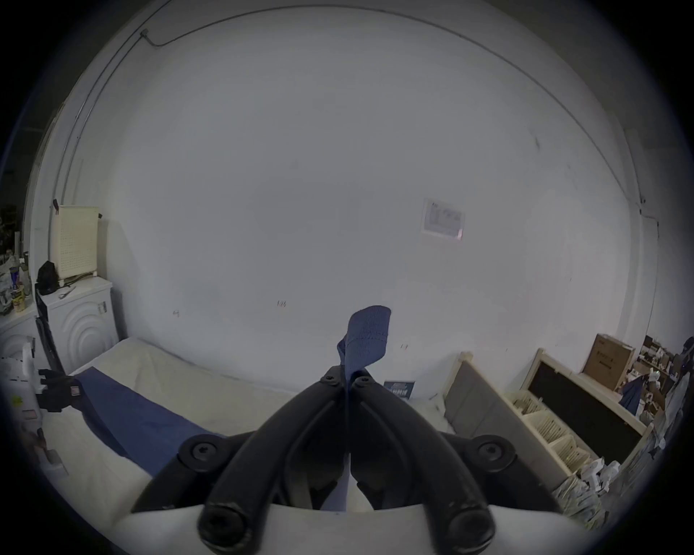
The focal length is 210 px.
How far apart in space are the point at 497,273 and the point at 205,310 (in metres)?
1.533

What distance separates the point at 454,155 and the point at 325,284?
88.3 centimetres

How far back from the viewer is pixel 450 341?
94.1cm

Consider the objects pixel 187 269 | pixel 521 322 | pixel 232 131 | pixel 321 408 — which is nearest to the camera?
pixel 321 408

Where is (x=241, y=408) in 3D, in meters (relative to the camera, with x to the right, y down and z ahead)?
(-0.464, 0.577, 0.708)

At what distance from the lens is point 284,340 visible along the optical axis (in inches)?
36.22

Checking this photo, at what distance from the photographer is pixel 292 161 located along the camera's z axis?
31.25 inches

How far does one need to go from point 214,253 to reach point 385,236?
2.622 ft

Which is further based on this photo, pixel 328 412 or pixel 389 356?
pixel 389 356

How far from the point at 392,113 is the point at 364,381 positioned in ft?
3.579

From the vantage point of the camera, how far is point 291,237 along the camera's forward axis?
0.847 meters

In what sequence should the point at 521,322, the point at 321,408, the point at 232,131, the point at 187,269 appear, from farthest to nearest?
the point at 521,322, the point at 187,269, the point at 232,131, the point at 321,408

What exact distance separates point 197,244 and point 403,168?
3.440 feet

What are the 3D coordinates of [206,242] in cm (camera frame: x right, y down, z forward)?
(-68.2, -16.9, 84.0)

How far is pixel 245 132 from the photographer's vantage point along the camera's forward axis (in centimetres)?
75.5

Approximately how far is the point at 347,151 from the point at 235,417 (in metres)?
1.241

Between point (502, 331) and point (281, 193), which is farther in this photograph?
point (502, 331)

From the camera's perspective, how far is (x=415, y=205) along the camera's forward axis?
83.6 centimetres

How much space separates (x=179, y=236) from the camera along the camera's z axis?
0.828 metres

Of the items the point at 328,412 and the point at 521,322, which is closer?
the point at 328,412

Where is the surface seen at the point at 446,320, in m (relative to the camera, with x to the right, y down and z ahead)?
(0.491, 0.209, 0.922)

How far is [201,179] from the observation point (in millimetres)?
785

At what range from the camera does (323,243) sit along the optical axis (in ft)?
2.804
